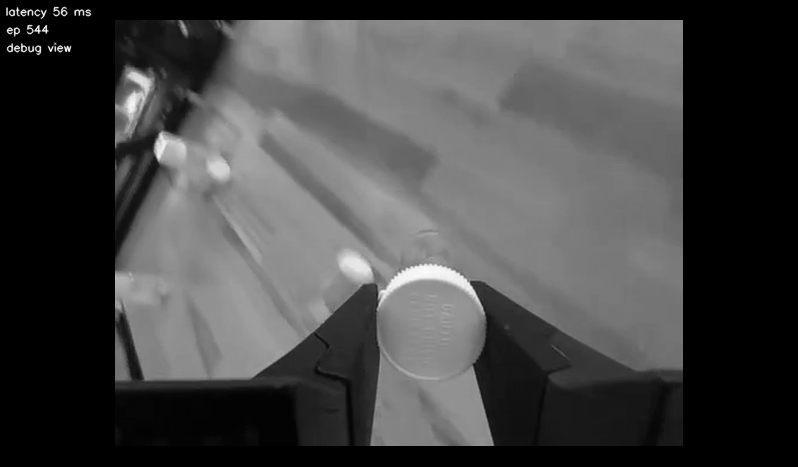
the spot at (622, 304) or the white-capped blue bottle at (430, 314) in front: the white-capped blue bottle at (430, 314)
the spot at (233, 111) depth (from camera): 0.473 m
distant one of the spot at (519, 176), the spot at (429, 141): the spot at (429, 141)
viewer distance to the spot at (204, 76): 0.544 m
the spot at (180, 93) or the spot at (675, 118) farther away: the spot at (180, 93)
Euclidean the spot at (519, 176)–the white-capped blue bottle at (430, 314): 0.173 m
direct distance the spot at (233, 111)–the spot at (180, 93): 0.139 m
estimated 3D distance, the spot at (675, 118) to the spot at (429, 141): 0.146 m
